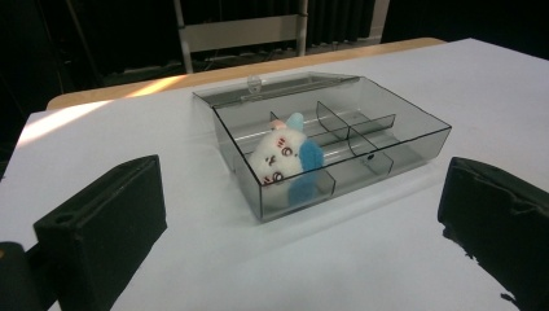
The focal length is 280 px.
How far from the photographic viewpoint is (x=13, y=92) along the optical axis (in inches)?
44.38

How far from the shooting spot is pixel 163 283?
0.178 m

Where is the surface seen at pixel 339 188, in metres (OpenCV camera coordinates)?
(0.053, 0.027, 0.229)

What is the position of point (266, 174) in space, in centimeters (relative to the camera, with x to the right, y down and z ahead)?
(-0.7, 1.4, 21.4)

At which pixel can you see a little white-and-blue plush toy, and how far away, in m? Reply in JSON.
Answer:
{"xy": [285, 158], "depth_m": 0.216}

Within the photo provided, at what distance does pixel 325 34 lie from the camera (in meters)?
2.403

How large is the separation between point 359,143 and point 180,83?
321mm

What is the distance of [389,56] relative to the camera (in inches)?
20.42

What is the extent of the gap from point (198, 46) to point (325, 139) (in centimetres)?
161.5

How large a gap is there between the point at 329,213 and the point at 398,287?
6.9 centimetres

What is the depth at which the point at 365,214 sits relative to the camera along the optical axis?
224 millimetres

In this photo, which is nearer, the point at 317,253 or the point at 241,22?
the point at 317,253

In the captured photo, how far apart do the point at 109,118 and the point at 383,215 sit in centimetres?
32.3

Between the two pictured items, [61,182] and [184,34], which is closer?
[61,182]

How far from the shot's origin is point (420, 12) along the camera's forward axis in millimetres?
1325

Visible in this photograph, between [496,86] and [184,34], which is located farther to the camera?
[184,34]

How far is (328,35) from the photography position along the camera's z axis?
241.0 cm

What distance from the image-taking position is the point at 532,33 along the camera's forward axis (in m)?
0.880
